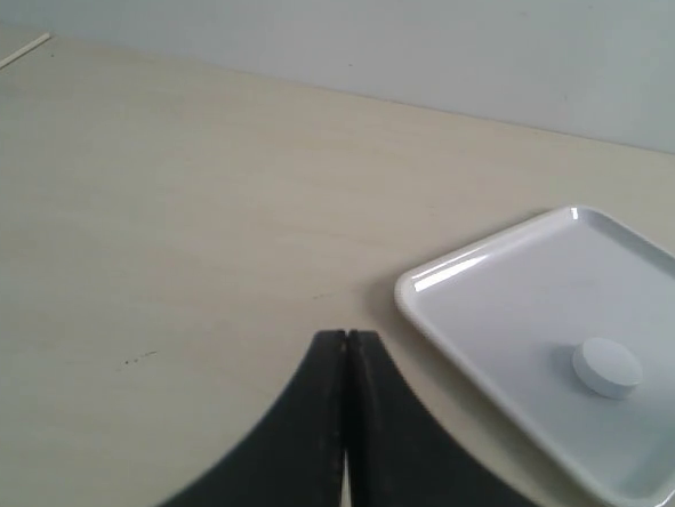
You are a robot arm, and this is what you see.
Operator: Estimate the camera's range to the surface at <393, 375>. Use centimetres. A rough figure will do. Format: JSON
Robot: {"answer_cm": 10}
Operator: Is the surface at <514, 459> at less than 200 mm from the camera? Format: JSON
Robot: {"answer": false}
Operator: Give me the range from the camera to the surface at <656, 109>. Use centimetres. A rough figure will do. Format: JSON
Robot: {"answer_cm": 65}
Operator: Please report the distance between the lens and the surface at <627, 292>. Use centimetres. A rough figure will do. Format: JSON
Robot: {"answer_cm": 43}
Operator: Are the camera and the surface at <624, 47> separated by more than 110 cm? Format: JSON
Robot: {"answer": false}
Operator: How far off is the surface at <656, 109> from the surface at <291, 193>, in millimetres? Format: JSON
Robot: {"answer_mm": 460}
